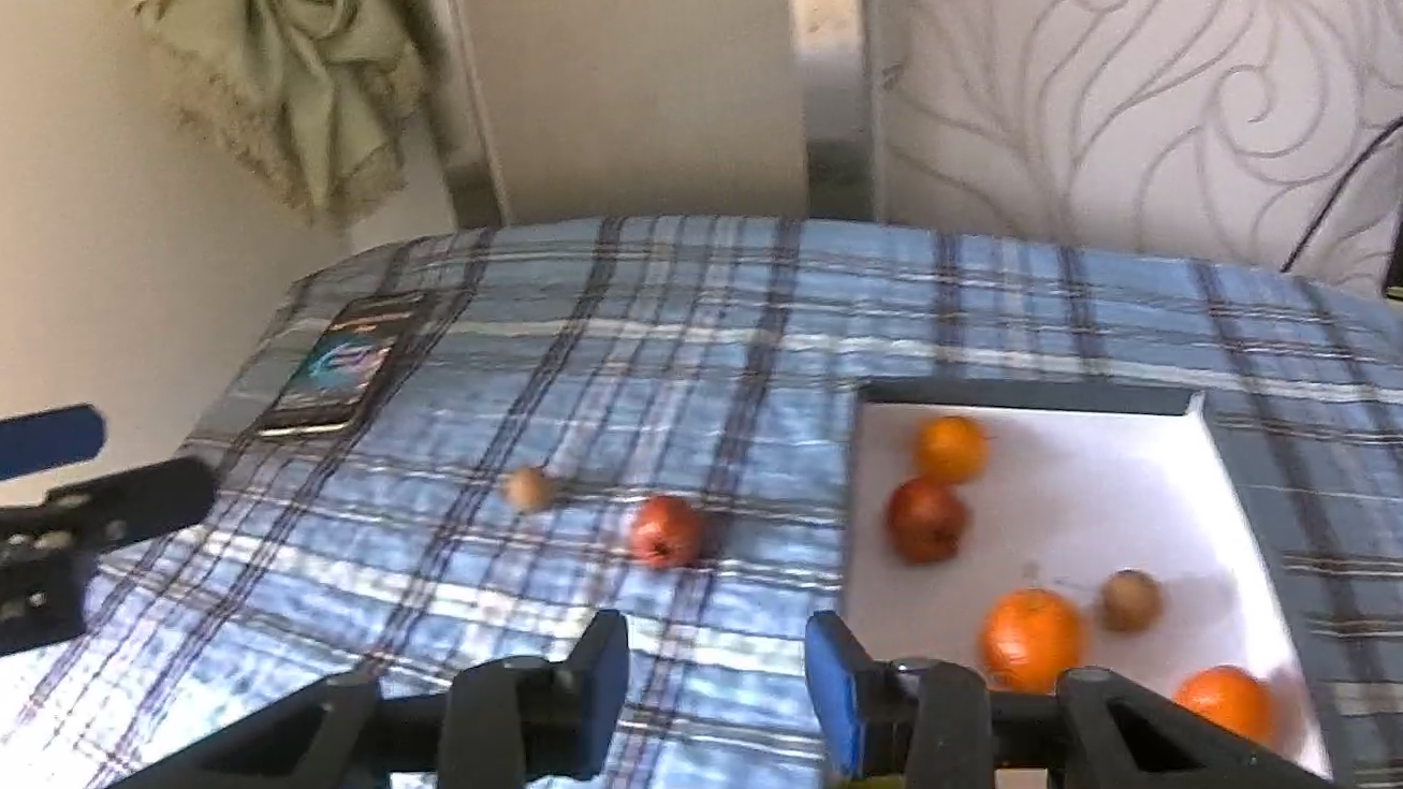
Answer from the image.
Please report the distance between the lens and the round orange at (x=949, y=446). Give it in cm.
35.5 cm
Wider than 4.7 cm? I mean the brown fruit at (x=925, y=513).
no
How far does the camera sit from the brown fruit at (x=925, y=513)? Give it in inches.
12.5 in
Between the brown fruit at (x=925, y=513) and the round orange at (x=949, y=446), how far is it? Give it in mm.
52 mm
